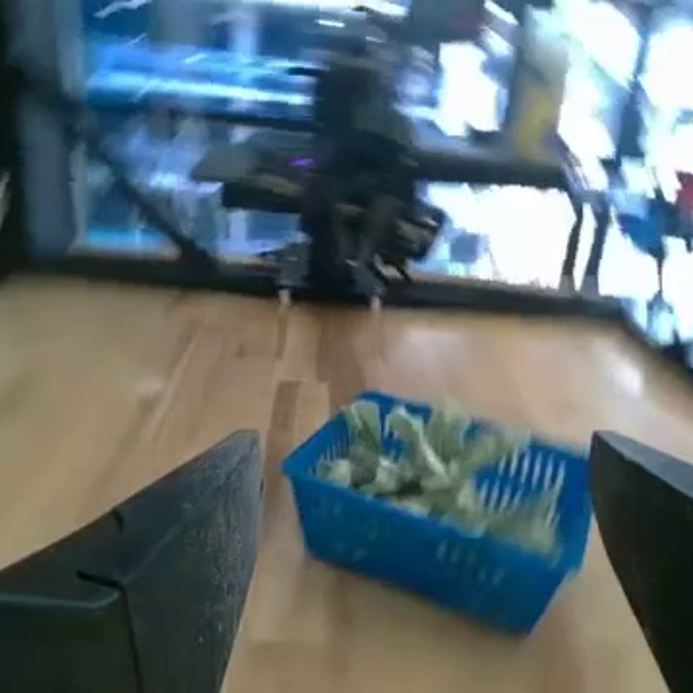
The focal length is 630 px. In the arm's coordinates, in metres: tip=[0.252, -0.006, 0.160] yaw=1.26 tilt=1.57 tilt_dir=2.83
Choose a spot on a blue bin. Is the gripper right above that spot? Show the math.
Blue bin: pixel (479, 575)
Where the gripper would land: below the image
Gap right in the image ≈ 0.042 m
Gap up in the image ≈ 0.144 m
Image right, in the arm's axes = (cos(yaw), sin(yaw)) = (cos(1.26), sin(1.26)) = (0.306, 0.952)
Image up, in the arm's axes = (-sin(yaw), cos(yaw)) = (-0.952, 0.306)
Move = gap right × image right + gap up × image up = 0.042 × (0.306, 0.952) + 0.144 × (-0.952, 0.306) = (-0.124, 0.084) m
Goal = tip + move = (0.252, -0.006) + (-0.124, 0.084) = (0.128, 0.078) m
Distance to move = √((-0.124)² + 0.084²) = 0.150 m
Lined up (within 0.02 m)? 0.150 ≥ 0.02, so no
